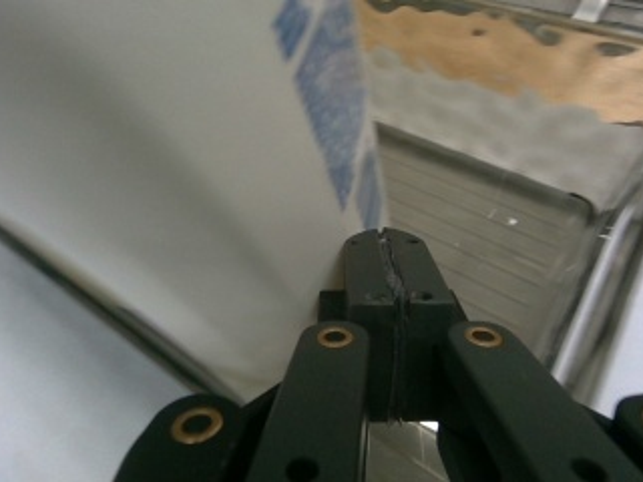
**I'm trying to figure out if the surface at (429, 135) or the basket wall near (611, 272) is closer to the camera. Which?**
The basket wall near (611, 272).

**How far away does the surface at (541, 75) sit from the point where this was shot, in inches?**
6 inches.

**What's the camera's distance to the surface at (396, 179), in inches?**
8 inches.

